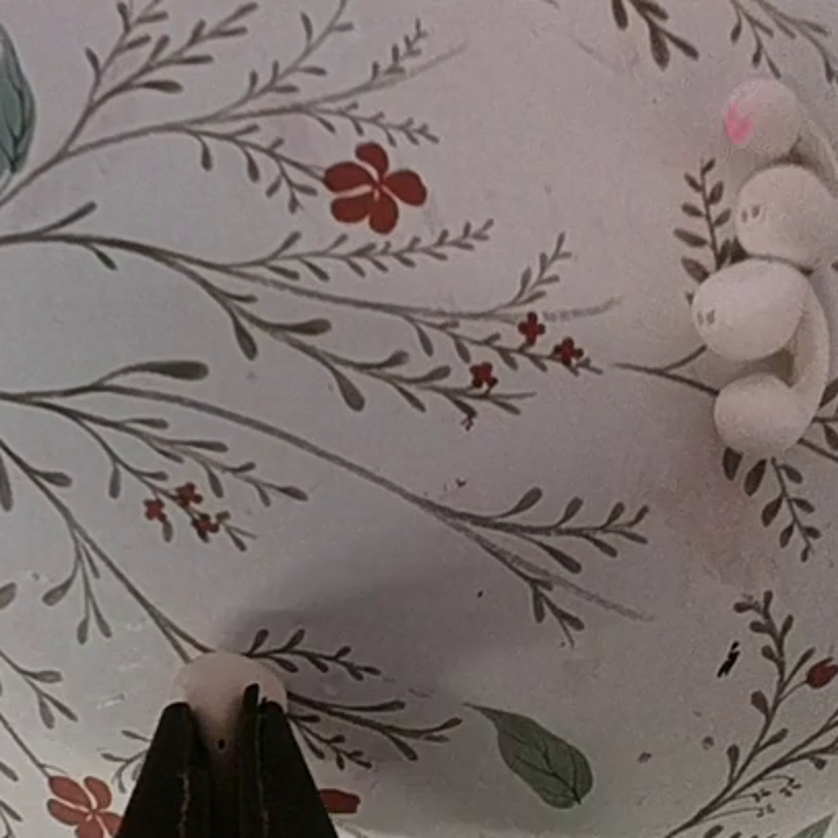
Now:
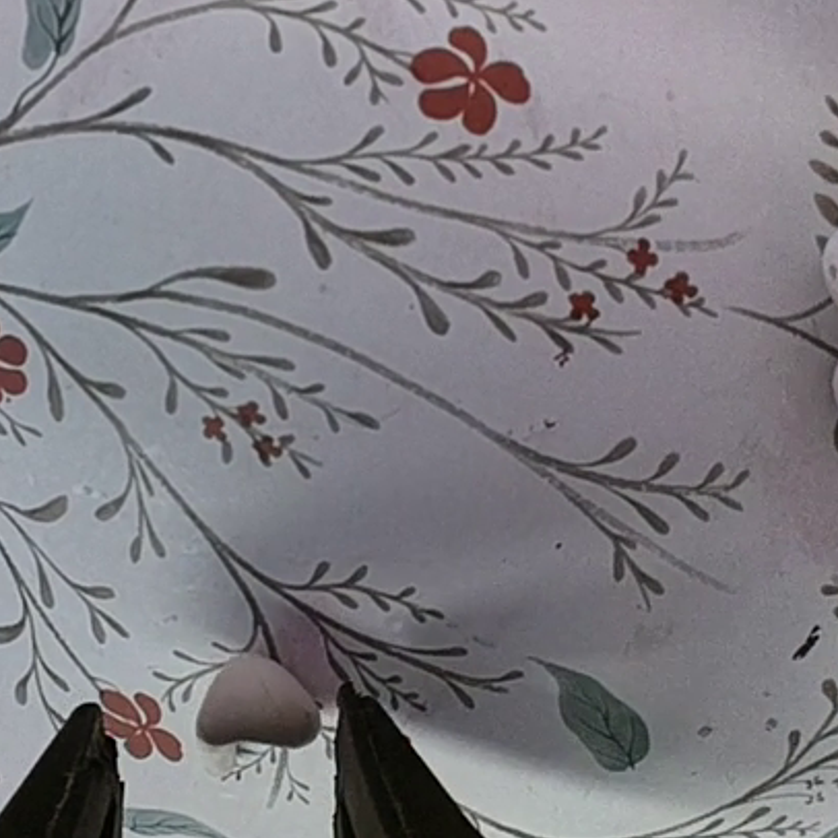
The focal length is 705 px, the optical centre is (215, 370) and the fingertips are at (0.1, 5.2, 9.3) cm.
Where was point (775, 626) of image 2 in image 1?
[694, 647]
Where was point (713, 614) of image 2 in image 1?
[633, 642]
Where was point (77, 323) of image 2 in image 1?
[26, 417]
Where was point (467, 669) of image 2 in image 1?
[407, 722]
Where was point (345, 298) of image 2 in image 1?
[271, 383]
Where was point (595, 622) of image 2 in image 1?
[522, 663]
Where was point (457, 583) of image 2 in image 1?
[389, 638]
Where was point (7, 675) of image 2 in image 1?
out of view
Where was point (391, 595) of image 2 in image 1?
[328, 656]
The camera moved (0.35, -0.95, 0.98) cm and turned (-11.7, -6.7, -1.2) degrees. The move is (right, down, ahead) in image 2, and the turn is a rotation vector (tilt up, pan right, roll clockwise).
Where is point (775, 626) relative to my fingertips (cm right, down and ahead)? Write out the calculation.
In image 1: (694, 647)
Lens distortion: noticeable, but triangulation still works here
Without the rotation = (694, 647) rotated by (11.7, 6.7, 1.2) degrees = (786, 519)
Parallax in y = 519 - 626 = -107 px
Pixels from centre = 519 - 370 = 149 px
Depth = (focal length * move down - pixels from centre * move ahead) / parallax = (705 * (-0.95) - 149 * 0.98) / (-107) = (-669.75 - 146.02) / (-107) = -815.77 / (-107) = 7.6 cm
Right of the camera ≈ 8.3 cm
Down from the camera ≈ 3.8 cm
From the fingertips = (right, down, depth) - fingertips = (8.3, 3.8, 7.6) - (0.1, 5.2, 9.3) = (8.2, -1.4, -1.7) cm
Would the fingertips close on that exact spot? no
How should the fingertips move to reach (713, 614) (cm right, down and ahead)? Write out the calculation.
In image 1: (633, 642)
Lens distortion: noticeable, but triangulation still works here
Without the rotation = (633, 642) rotated by (11.7, 6.7, 1.2) degrees = (719, 510)
Parallax in y = 510 - 614 = -104 px
Pixels from centre = 510 - 370 = 140 px
Depth = (focal length * move down - pixels from centre * move ahead) / parallax = (705 * (-0.95) - 140 * 0.98) / (-104) = (-669.75 - 137.2) / (-104) = -806.95 / (-104) = 7.8 cm
Right of the camera ≈ 7.0 cm
Down from the camera ≈ 3.4 cm
From the fingertips = (right, down, depth) - fingertips = (7.0, 3.4, 7.8) - (0.1, 5.2, 9.3) = (6.9, -1.8, -1.5) cm
Would the fingertips close on that exact spot? no
